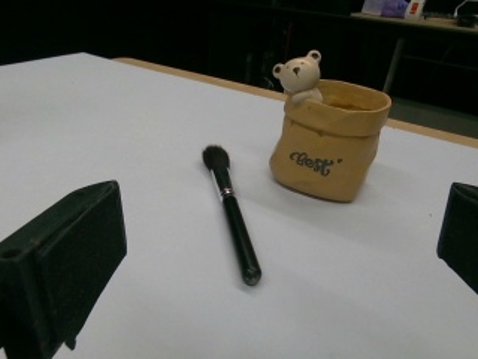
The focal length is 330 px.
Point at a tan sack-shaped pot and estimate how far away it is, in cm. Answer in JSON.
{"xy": [327, 139], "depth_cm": 23.1}
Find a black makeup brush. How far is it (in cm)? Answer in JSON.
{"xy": [230, 216], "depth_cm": 22.1}
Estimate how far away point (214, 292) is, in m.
0.180
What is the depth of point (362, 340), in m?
0.160
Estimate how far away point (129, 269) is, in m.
0.189
